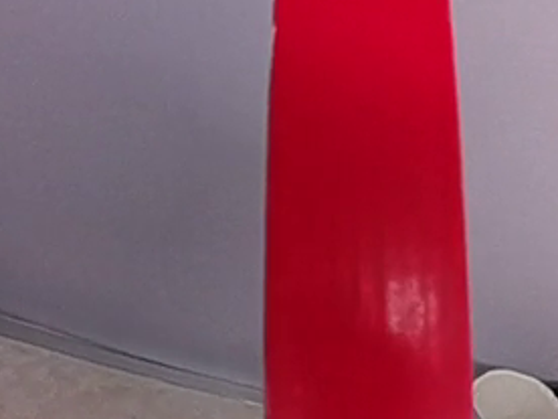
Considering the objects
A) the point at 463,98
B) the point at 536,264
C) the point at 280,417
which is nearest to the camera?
the point at 280,417

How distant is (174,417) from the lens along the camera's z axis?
0.622 metres

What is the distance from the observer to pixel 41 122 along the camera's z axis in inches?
23.48

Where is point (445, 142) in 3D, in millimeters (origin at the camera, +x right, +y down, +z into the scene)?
(17, -7, 73)

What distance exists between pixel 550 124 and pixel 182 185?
0.306 m

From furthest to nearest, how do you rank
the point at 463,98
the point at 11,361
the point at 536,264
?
the point at 11,361 → the point at 536,264 → the point at 463,98

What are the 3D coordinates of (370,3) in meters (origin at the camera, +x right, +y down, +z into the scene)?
(0.010, -0.023, 0.077)

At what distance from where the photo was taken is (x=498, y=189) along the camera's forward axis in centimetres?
55.9

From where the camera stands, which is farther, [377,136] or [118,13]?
[118,13]

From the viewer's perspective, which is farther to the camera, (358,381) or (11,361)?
(11,361)

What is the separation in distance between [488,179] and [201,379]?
32.9cm

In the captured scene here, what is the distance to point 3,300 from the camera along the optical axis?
696 millimetres

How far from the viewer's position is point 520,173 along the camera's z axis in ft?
1.805

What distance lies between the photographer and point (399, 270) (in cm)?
7.0

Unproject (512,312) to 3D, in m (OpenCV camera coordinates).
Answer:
(0.207, 0.092, 0.609)

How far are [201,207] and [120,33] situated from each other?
162mm

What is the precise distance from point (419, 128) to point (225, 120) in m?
0.504

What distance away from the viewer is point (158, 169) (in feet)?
1.968

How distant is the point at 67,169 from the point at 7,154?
0.062 metres

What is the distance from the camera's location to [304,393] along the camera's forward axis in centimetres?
6.7

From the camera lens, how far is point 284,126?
0.074 metres

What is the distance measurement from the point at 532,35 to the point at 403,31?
472 mm

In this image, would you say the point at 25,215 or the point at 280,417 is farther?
the point at 25,215
